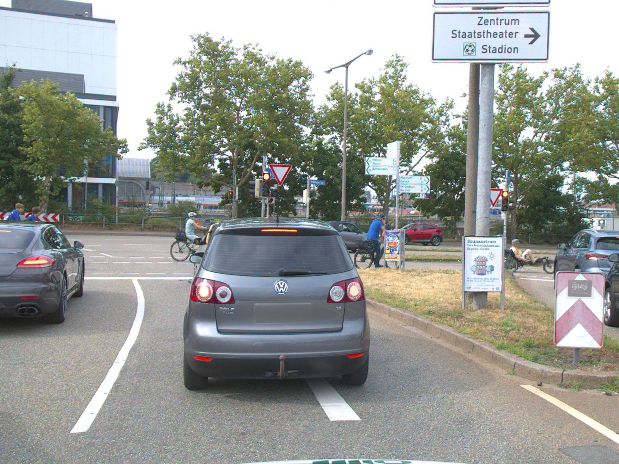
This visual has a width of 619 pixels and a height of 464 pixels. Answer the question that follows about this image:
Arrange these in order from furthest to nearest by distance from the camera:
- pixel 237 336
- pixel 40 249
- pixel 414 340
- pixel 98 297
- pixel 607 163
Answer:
pixel 607 163, pixel 98 297, pixel 40 249, pixel 414 340, pixel 237 336

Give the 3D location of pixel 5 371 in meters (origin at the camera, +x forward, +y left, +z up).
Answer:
(6.38, 3.05, -1.34)

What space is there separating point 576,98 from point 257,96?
25490mm

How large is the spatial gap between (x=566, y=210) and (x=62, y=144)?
139ft

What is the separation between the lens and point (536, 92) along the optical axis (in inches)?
2073

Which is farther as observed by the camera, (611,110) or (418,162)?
(611,110)

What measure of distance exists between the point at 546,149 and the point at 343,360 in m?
48.1

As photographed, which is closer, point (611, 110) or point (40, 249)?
point (40, 249)

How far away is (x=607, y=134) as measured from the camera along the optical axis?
2136 inches

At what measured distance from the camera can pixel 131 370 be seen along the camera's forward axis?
641cm

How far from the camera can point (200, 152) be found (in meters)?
42.4

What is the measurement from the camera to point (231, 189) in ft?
161

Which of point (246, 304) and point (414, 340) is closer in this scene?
point (246, 304)

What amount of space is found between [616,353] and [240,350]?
428cm

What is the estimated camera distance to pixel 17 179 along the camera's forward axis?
40519mm

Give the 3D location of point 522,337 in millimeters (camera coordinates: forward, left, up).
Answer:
(7309, -2510, -1190)

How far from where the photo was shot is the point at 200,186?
47.5 m

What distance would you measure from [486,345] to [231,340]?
3.43 m

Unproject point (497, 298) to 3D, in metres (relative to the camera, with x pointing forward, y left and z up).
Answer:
(11.84, -3.60, -1.21)

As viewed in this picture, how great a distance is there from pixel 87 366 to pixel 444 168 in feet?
148

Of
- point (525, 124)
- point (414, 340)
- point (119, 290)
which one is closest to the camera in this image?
point (414, 340)

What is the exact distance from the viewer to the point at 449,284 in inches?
571

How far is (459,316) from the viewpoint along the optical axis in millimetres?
9247
